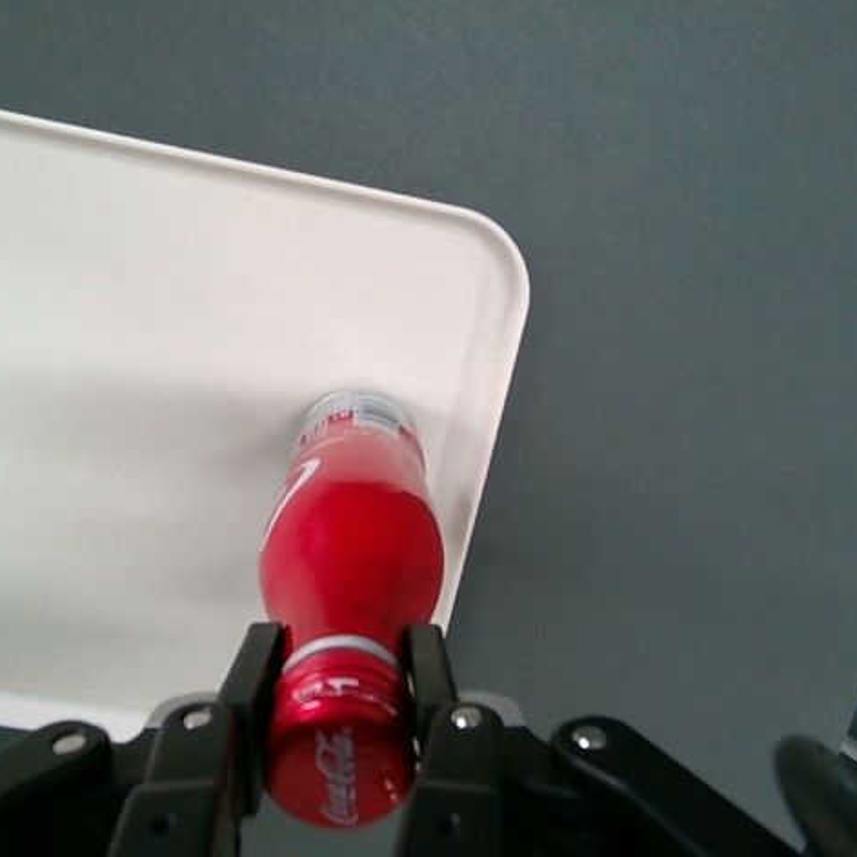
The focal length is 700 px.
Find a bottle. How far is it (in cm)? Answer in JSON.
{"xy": [352, 530], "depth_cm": 16.5}
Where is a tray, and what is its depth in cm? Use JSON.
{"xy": [28, 403], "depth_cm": 28.3}
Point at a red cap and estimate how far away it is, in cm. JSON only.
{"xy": [341, 757], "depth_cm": 11.7}
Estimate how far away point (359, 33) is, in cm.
25.6
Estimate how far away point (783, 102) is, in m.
0.271
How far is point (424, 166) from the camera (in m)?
0.270
